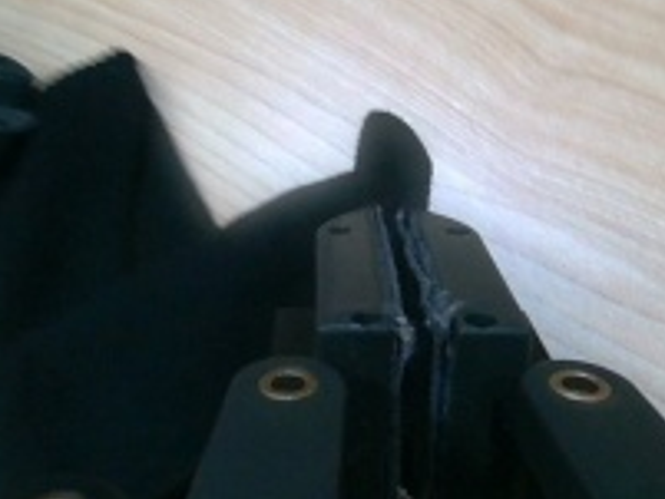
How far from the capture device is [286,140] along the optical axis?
0.226m

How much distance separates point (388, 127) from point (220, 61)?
0.223 ft

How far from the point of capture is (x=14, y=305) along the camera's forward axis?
208mm

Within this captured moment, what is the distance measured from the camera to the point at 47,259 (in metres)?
0.213

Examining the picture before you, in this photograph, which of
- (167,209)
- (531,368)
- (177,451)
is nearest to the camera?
(531,368)

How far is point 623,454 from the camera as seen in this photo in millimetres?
63

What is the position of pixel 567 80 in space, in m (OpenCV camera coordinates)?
(0.072, -0.052, 0.220)

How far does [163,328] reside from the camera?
0.653 feet

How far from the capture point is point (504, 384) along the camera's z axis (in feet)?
0.257

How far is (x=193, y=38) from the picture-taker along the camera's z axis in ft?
0.823

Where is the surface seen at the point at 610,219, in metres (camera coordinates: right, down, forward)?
(0.076, -0.008, 0.199)

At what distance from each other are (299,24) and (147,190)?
0.259 feet

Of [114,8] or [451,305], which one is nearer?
[451,305]

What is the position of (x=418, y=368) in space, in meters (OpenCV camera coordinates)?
(0.010, 0.014, 0.087)

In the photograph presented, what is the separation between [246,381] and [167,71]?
0.195 m

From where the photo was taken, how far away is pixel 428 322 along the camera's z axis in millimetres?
86

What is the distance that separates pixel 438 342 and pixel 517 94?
157 millimetres

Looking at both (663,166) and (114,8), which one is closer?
(663,166)

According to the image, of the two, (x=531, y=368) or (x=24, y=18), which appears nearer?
(x=531, y=368)

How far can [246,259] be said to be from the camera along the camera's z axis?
8.01 inches

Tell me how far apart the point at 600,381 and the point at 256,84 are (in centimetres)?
18.5

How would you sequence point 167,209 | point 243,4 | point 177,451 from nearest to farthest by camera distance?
point 177,451 < point 167,209 < point 243,4

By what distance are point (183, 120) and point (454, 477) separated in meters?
0.179
